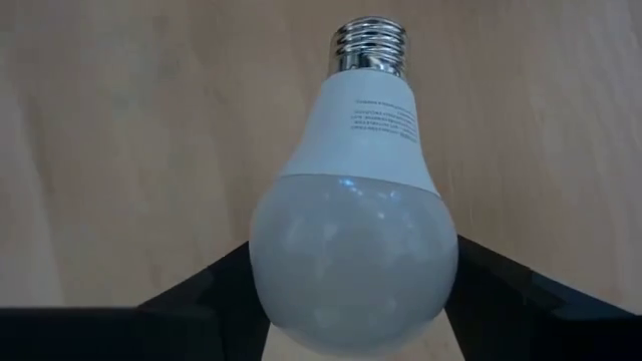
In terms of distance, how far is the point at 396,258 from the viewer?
7.1cm

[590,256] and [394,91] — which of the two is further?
[590,256]

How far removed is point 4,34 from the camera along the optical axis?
15.6cm

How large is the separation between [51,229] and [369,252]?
6.46 inches

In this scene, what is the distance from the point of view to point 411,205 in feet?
0.245

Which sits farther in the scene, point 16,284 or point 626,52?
point 16,284

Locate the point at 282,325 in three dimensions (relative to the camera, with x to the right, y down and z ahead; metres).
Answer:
(-0.010, 0.034, 0.077)

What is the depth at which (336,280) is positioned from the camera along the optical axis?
0.069 m

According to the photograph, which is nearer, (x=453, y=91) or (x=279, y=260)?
(x=279, y=260)

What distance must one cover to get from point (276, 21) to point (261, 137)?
52 mm

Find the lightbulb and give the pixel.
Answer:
[353, 250]

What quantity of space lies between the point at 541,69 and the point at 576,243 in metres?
0.072

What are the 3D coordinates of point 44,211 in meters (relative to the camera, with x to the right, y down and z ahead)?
(-0.135, 0.014, 0.154)

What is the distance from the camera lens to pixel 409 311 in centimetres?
7.2

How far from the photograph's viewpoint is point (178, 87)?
0.147 m

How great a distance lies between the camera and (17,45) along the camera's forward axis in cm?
15.5

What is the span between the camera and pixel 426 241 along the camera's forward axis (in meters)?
0.074

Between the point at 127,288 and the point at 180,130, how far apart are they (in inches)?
3.05
